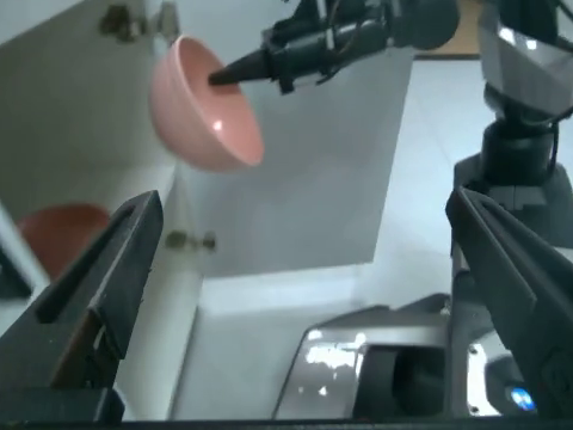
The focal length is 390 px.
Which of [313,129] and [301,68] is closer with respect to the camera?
[301,68]

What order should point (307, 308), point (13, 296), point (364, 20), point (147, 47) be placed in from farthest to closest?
1. point (307, 308)
2. point (147, 47)
3. point (364, 20)
4. point (13, 296)

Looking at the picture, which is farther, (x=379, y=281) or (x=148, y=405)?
(x=379, y=281)

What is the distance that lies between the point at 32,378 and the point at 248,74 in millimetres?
419

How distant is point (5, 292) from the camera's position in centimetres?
25.3

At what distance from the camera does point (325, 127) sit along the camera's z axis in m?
0.669

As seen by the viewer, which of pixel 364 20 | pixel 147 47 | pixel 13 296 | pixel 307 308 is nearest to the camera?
pixel 13 296

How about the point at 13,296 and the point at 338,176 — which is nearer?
the point at 13,296

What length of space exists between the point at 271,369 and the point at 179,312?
0.794 feet

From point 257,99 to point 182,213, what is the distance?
260mm

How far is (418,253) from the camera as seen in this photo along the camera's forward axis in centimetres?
113.2

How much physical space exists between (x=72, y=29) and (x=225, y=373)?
2.287 ft

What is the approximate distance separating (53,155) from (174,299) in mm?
355

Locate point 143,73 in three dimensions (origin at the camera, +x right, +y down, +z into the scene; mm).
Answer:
(-214, -212, 579)

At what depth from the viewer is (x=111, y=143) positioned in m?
0.652

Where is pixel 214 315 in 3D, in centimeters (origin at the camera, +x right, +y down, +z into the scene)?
(-17.9, 25.0, 95.7)

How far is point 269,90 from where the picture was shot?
61.7 cm

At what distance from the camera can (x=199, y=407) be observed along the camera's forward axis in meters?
0.777

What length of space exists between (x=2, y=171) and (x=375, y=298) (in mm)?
850

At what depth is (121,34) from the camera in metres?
0.530

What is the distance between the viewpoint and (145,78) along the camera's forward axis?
22.96 inches

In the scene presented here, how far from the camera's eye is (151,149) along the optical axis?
2.166 feet

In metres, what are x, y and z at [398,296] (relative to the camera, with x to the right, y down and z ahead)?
(0.287, 0.211, 1.007)
